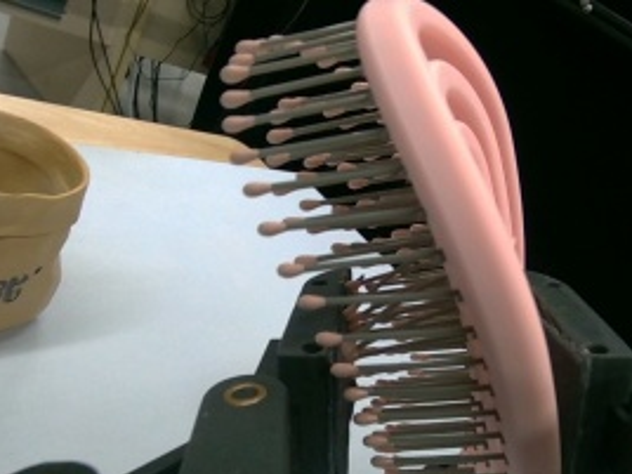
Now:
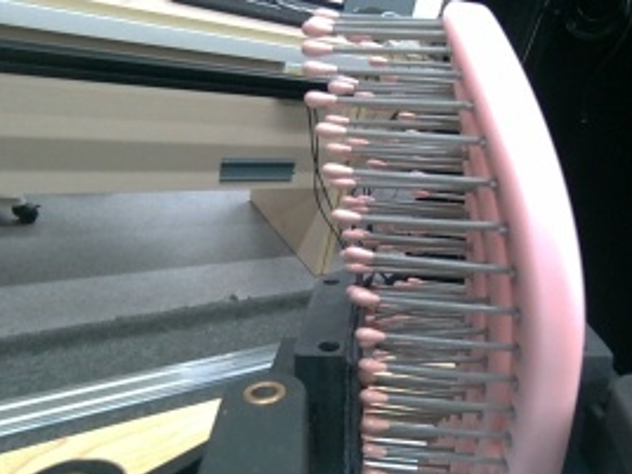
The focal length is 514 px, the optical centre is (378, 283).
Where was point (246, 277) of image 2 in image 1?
out of view
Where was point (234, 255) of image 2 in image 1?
out of view
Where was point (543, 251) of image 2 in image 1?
moved
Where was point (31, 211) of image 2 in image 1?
out of view
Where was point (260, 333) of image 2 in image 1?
out of view
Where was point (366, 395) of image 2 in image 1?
moved
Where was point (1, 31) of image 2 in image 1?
out of view
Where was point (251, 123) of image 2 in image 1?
out of view
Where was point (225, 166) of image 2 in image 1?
out of view
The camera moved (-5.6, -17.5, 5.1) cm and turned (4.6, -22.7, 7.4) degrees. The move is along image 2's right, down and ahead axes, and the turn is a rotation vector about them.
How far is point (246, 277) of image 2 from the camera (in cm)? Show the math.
In image 1: out of view, so can't triangulate
Depth ≈ 163.5 cm
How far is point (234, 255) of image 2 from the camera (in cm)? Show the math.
In image 1: out of view, so can't triangulate
Depth ≈ 172.1 cm
